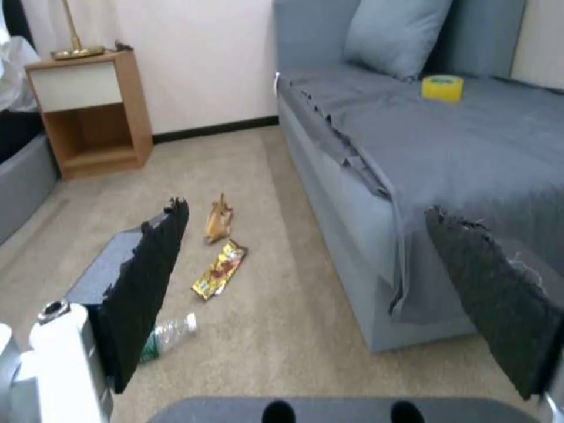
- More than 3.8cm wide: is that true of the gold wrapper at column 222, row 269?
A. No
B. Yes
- B
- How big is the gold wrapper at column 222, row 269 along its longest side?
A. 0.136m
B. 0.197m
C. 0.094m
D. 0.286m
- B
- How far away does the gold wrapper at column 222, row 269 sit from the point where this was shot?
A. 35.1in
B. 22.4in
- A
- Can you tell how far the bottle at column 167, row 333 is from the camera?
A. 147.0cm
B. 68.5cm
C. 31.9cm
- B
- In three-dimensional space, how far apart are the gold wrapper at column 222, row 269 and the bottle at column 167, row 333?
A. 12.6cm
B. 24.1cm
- B
